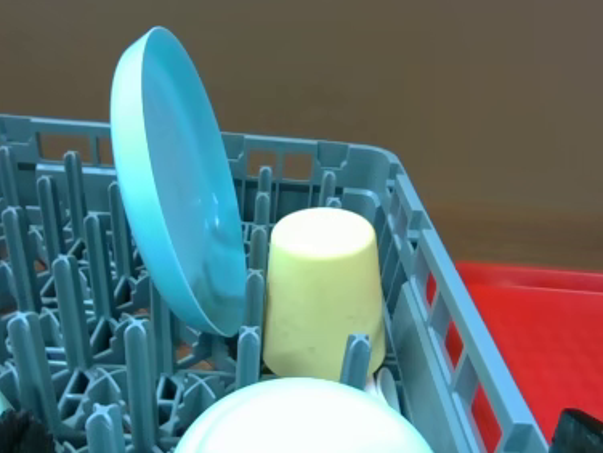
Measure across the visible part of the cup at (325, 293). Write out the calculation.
Physical size ~ 6.2 cm
Opposite edges: (267, 293), (380, 293)
Size in pixels = 380 - 267 = 113 px
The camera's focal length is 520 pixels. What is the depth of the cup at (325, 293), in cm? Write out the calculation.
Distance from the camera = focal length * physical size / size in pixels = 520 * 6.2 / 113 = 28.5 cm
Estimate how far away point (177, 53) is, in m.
0.327
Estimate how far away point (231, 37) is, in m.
0.539
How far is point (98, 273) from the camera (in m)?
0.354
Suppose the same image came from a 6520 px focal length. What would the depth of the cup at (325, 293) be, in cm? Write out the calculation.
Distance from the camera = focal length * physical size / size in pixels = 6520 * 6.2 / 113 = 357.7 cm
